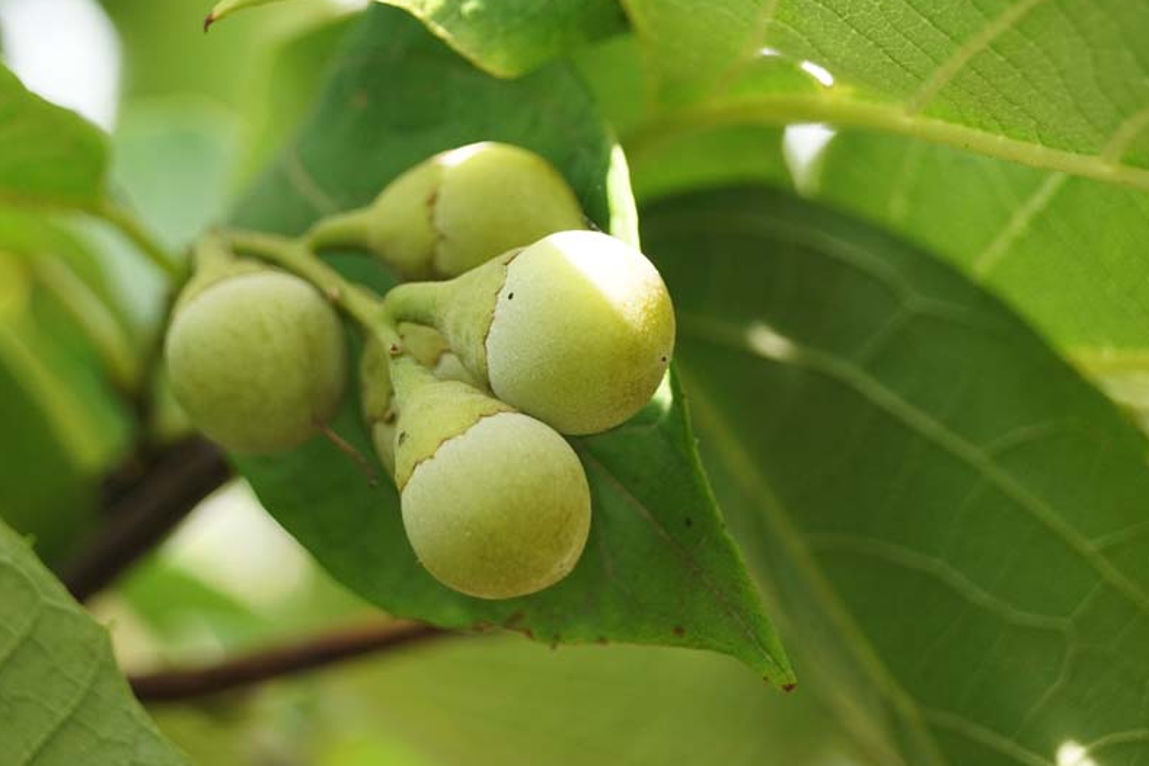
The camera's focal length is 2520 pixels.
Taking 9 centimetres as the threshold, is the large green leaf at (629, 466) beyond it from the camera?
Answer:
Yes
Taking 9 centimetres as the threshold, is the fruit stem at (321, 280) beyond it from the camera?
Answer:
Yes
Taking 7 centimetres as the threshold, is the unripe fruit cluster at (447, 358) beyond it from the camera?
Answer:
Yes
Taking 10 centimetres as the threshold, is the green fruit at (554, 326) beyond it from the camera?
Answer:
Yes
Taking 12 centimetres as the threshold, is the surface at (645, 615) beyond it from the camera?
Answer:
Yes
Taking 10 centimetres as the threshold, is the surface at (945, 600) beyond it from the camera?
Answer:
Yes
